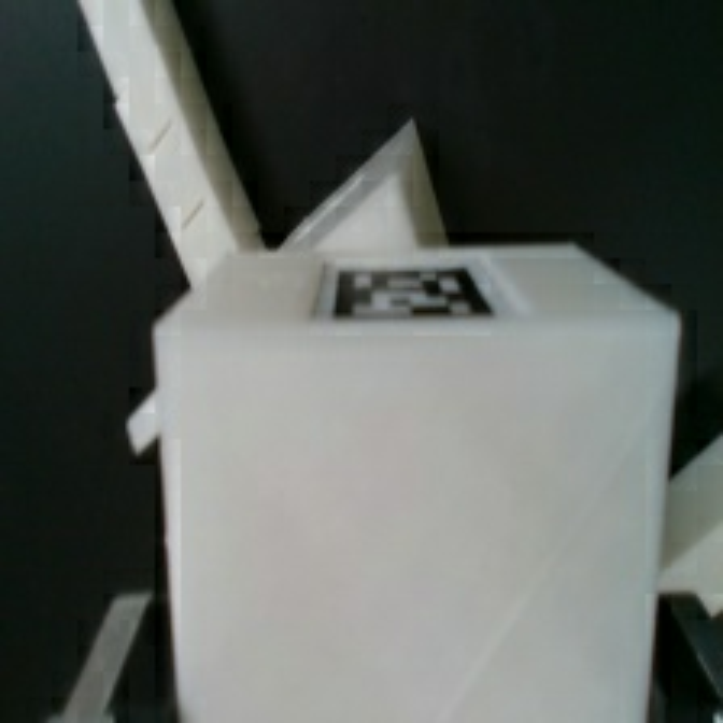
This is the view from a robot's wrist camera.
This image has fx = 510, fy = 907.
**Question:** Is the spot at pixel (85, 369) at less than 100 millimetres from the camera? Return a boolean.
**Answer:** false

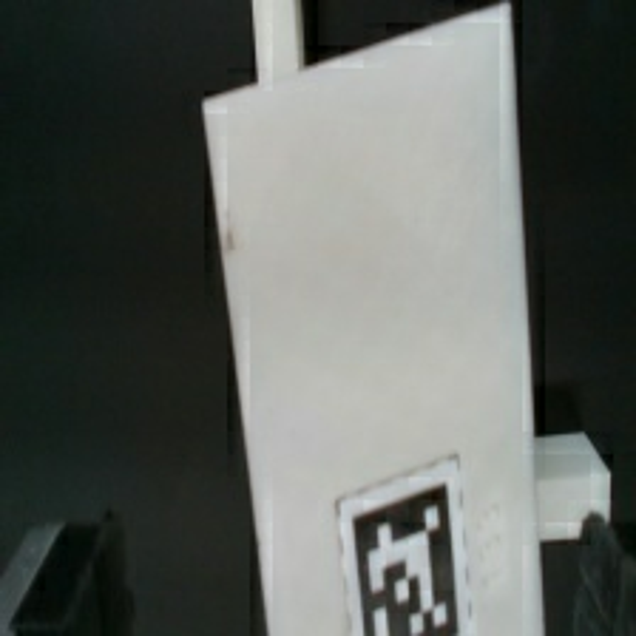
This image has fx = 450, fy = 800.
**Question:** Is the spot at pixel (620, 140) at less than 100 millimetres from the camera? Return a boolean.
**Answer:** false

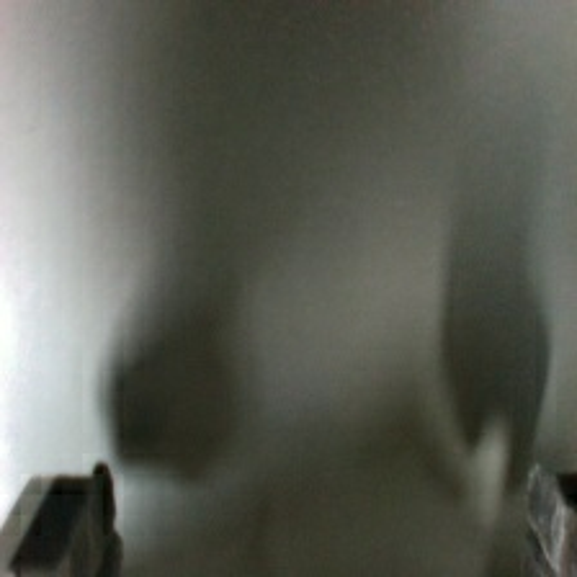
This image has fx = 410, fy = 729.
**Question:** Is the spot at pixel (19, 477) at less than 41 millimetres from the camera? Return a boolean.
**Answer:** false

